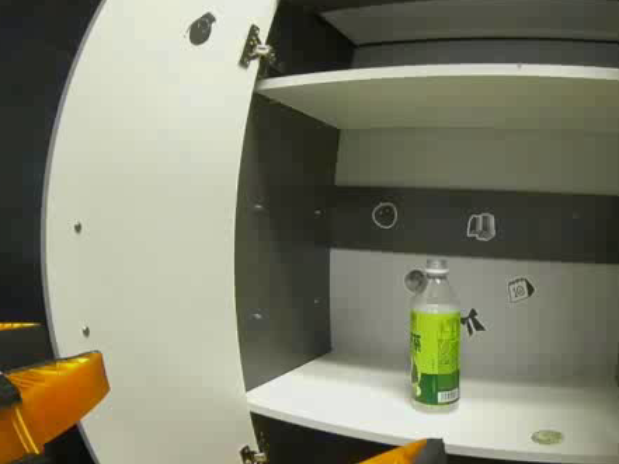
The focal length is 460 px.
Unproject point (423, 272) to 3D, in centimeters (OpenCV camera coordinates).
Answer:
(19.5, 7.9, 75.4)

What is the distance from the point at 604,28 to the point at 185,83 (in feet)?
1.922

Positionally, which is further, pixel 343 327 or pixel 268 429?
pixel 343 327

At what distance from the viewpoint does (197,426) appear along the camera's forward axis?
478 millimetres

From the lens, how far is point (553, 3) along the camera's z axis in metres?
0.471

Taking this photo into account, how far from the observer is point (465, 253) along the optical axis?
0.717m

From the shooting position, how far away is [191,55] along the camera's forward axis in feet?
1.477

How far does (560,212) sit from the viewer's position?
24.95 inches

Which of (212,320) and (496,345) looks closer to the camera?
(212,320)

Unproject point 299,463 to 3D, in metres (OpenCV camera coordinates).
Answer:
(-0.060, 0.412, 0.661)

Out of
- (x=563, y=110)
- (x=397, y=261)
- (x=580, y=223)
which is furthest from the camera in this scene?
(x=397, y=261)

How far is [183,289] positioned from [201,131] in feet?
0.614

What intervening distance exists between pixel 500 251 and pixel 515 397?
27.3 cm

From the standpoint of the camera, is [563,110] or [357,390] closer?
[563,110]

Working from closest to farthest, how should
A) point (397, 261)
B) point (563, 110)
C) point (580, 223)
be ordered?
1. point (563, 110)
2. point (580, 223)
3. point (397, 261)

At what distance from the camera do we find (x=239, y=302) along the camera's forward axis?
58.2cm

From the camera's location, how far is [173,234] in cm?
46.9

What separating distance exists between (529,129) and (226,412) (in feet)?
2.146

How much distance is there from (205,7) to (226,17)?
1.61 inches

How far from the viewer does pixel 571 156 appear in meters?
0.622

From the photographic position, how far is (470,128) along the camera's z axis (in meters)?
0.699

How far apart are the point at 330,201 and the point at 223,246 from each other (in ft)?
1.018

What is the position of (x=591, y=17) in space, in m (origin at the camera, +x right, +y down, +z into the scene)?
(0.357, -0.363, 0.483)
